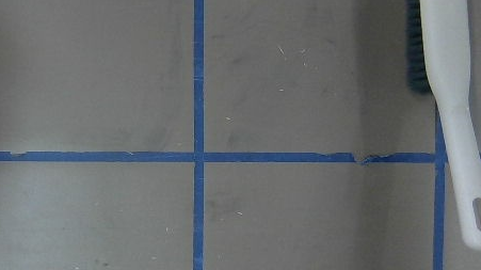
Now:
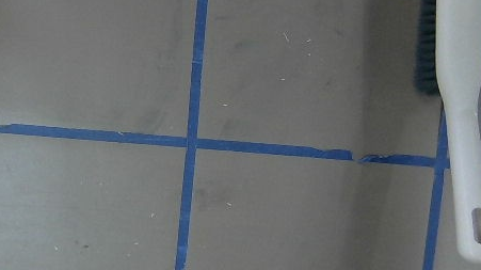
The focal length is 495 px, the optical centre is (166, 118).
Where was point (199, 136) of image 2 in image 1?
[206, 150]
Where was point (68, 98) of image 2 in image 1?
[79, 123]
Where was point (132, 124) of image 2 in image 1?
[141, 143]
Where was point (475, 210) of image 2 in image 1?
[475, 200]
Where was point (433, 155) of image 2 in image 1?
[432, 151]
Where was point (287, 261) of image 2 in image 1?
[300, 265]
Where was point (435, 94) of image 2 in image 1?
[428, 93]
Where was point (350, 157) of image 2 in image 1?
[352, 159]
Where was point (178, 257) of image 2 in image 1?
[195, 268]
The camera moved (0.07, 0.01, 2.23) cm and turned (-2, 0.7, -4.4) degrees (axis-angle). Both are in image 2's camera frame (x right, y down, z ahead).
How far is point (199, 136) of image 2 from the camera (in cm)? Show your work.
In image 1: (206, 150)
Lens distortion: small
Corrected for the turn = (206, 150) rotated by (2, -0.7, 4.4) degrees = (198, 135)
Parallax in x = 198 - 199 = -1 px, too small to triangulate
Depth ≈ 47.3 cm
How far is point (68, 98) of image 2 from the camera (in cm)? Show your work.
In image 1: (79, 123)
Lens distortion: small
Corrected for the turn = (79, 123) rotated by (2, -0.7, 4.4) degrees = (73, 99)
Parallax in x = 73 - 68 = 5 px, too small to triangulate
Depth ≈ 47.2 cm
